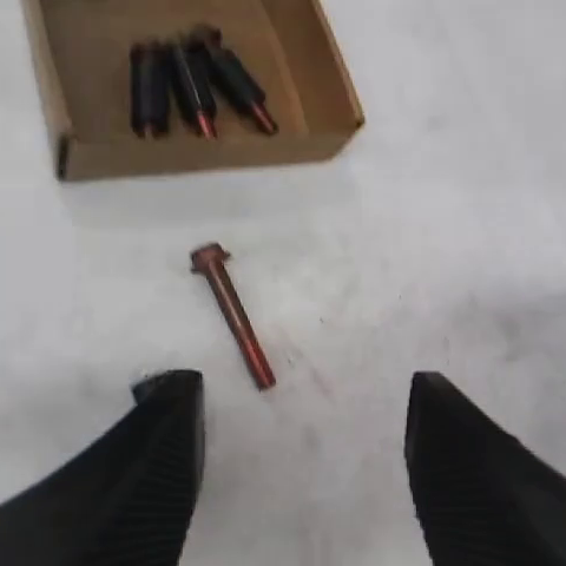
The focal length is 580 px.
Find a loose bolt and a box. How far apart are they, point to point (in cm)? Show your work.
Loose bolt: at (234, 314), depth: about 27.4 cm
Box: at (205, 155), depth: about 29.5 cm
Gap across the image: about 8.0 cm
Depth gap = 29.5 - 27.4 = 2.1 cm
Distance = sqrt(gap across the image^2 + depth gap^2) = sqrt(8.0^2 + 2.1^2) = 8.3 cm
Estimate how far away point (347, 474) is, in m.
0.272
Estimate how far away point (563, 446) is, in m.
0.329
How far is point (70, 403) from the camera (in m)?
0.239
